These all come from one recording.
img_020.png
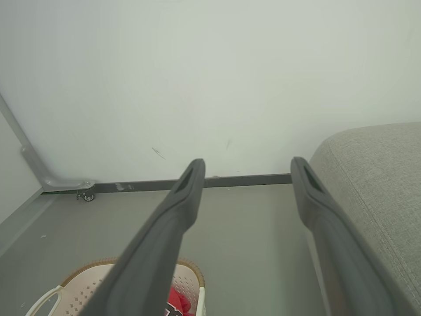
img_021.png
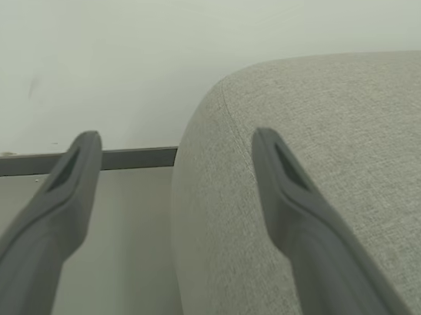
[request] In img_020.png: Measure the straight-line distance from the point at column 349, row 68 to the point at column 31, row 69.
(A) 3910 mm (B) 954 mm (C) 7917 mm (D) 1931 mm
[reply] (B) 954 mm
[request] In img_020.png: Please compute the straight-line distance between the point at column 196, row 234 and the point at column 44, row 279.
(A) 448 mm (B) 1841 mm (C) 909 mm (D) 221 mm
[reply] (A) 448 mm
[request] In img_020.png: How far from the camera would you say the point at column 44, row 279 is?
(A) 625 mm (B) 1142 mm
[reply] (A) 625 mm
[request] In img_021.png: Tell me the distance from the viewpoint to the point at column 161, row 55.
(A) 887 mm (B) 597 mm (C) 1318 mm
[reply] (B) 597 mm
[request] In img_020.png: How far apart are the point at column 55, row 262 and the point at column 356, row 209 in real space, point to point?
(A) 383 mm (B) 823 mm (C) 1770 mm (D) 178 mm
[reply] (B) 823 mm
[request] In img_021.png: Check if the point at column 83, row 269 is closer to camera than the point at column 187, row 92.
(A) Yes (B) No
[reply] (A) Yes
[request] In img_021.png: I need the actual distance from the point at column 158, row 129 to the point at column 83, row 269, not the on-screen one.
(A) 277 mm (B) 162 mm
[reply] (A) 277 mm
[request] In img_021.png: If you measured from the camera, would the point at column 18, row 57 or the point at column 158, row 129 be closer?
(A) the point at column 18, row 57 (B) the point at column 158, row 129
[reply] (A) the point at column 18, row 57
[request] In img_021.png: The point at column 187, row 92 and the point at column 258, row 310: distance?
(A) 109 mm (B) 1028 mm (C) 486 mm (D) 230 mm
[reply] (C) 486 mm
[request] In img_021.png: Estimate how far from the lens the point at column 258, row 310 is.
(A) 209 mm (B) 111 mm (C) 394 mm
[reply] (A) 209 mm
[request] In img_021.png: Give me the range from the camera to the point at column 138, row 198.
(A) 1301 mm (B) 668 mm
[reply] (B) 668 mm
